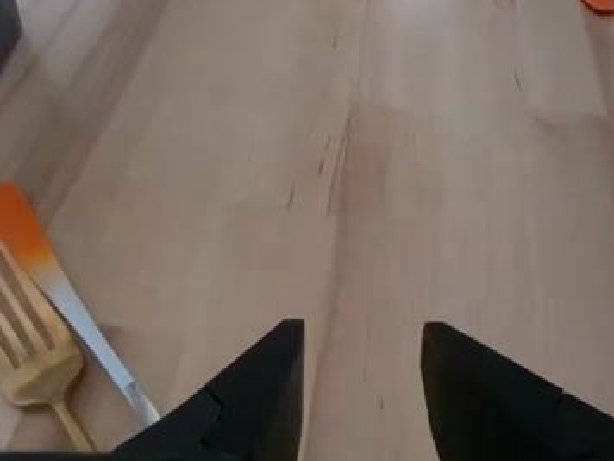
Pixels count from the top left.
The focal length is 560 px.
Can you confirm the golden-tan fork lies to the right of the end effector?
no
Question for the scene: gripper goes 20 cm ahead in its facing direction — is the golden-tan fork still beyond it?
no
